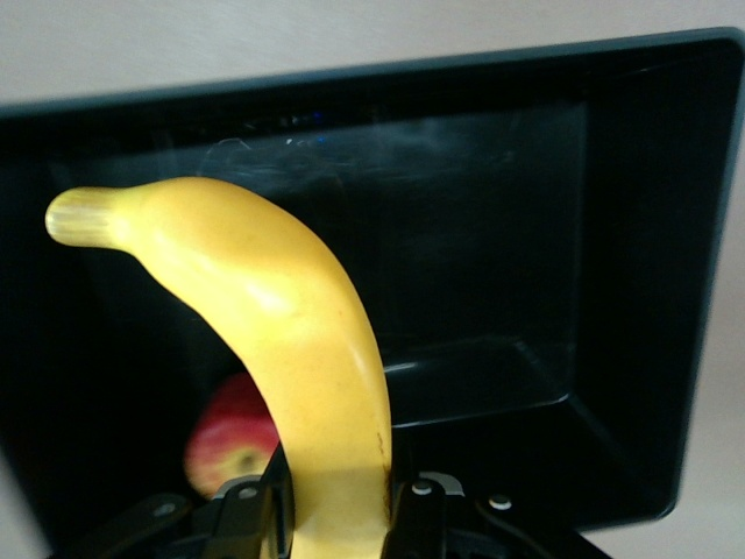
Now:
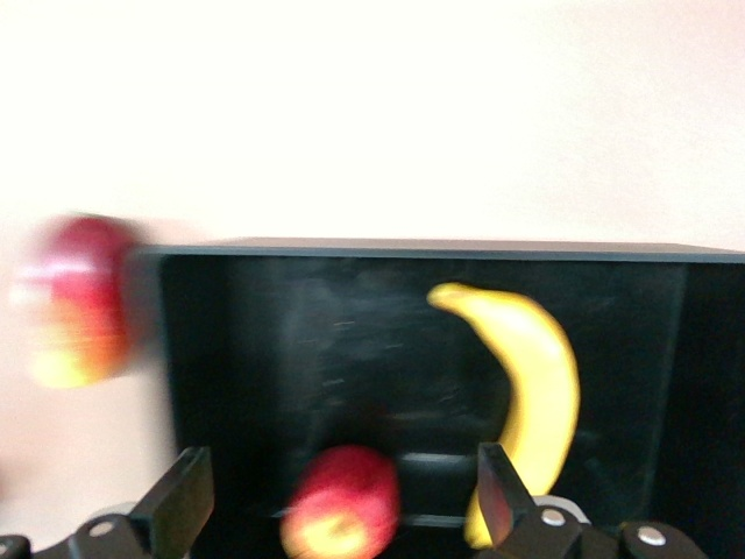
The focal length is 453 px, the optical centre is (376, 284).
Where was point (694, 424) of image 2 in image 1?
[610, 278]
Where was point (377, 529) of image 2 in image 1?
hidden
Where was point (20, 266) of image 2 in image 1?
out of view
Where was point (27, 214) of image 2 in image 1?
out of view
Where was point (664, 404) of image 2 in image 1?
[579, 266]
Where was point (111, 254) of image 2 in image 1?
out of view
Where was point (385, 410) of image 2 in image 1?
hidden
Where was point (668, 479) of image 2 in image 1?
[590, 342]
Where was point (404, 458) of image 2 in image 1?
hidden
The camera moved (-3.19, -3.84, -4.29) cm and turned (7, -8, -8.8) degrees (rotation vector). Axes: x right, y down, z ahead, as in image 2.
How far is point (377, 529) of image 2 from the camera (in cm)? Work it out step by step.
Match in image 1: hidden, so can't triangulate
Depth ≈ 29.3 cm
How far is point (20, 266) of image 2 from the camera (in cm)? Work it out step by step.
Match in image 1: out of view, so can't triangulate
Depth ≈ 32.5 cm
